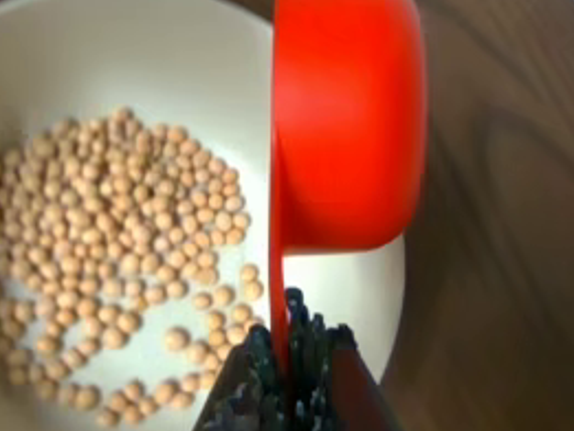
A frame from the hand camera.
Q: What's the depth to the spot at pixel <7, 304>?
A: 0.250 m.
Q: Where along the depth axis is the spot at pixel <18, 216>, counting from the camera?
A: 0.257 m.
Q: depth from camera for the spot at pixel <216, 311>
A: 0.273 m.
